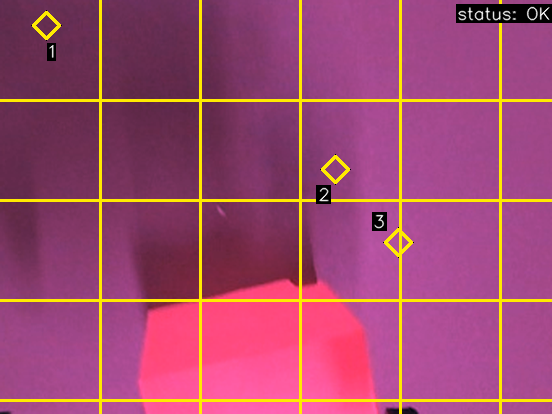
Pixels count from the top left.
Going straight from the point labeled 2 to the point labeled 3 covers 0.035 m.
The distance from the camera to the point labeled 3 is 0.228 m.
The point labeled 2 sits 0.221 m from the camera.
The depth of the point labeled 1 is 0.200 m.
